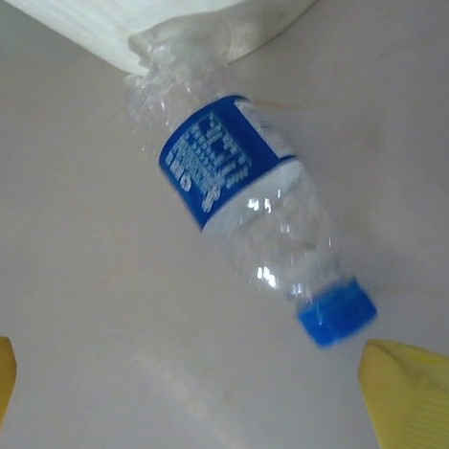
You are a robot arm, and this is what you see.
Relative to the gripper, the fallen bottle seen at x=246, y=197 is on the right.
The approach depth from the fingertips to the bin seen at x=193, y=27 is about 14.3 cm.
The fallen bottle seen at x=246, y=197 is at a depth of 15.6 cm.
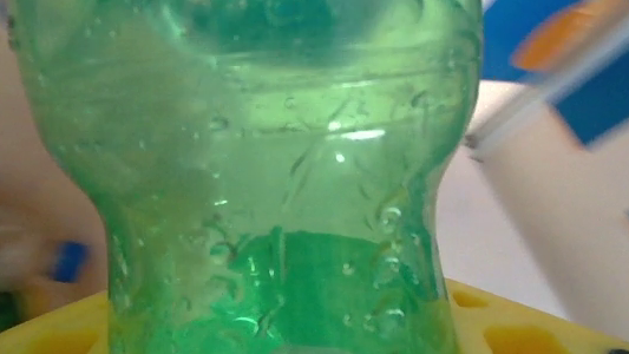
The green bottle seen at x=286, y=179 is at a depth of 6.6 cm.
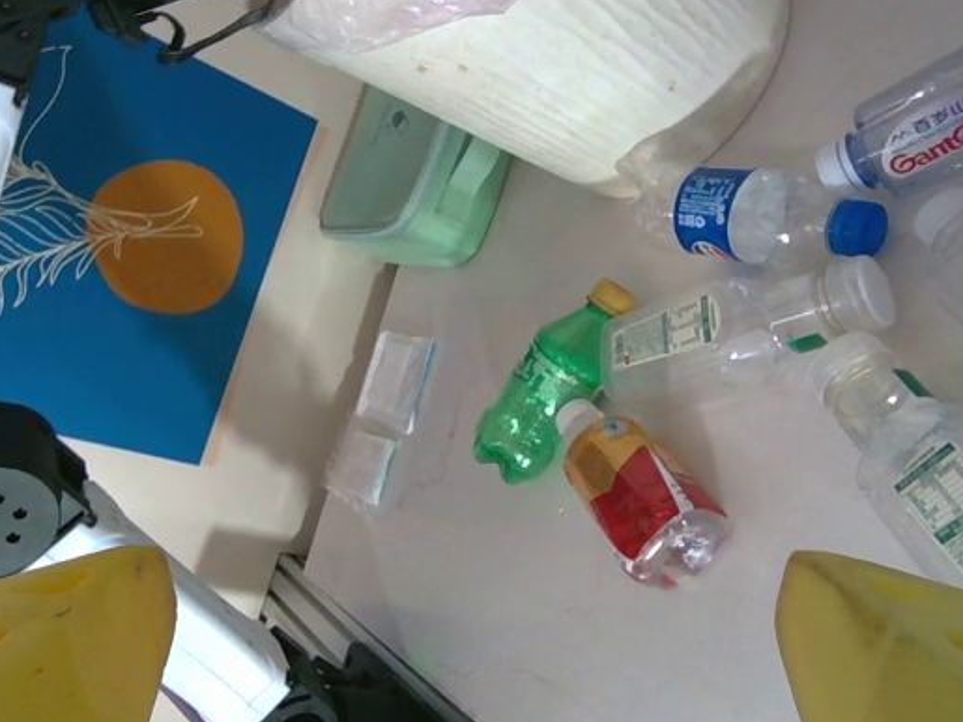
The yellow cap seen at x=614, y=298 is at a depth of 50.2 cm.
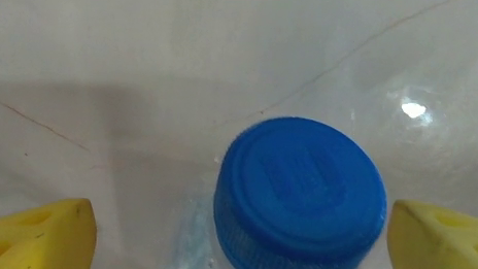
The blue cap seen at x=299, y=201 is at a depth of 6.9 cm.
